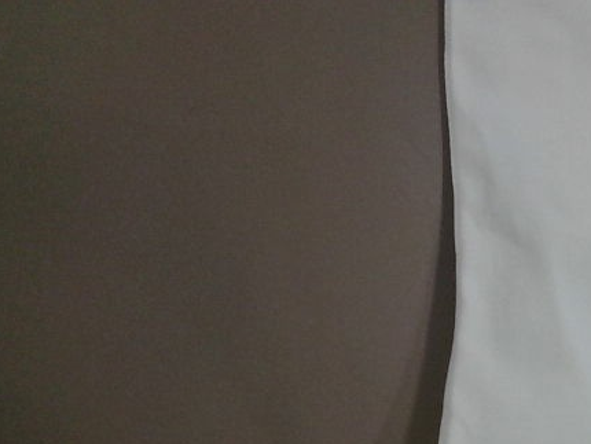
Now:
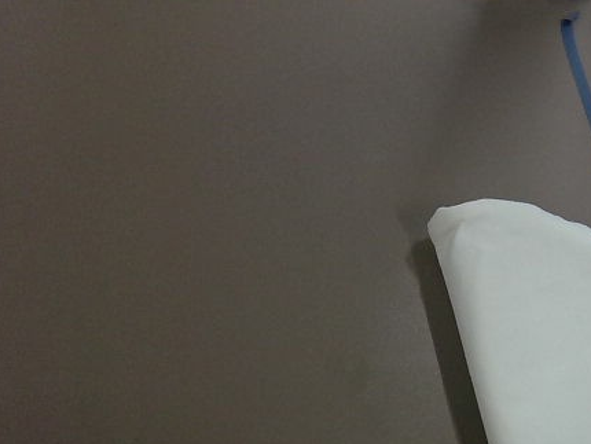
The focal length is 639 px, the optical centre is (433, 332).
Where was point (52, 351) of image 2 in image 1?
out of view
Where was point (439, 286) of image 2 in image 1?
out of view
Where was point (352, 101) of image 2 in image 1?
out of view
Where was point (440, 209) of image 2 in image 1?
out of view
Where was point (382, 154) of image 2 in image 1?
out of view
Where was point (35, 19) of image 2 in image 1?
out of view
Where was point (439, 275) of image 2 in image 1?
out of view
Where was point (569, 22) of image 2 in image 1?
out of view
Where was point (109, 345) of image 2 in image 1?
out of view
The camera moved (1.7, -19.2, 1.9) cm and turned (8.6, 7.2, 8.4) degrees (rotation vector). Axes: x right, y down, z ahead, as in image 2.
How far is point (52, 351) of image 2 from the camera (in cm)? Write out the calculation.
Match in image 1: out of view, so can't triangulate
Estimated depth ≈ 24.5 cm
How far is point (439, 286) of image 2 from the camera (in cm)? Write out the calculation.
Match in image 1: out of view, so can't triangulate
Estimated depth ≈ 31.4 cm
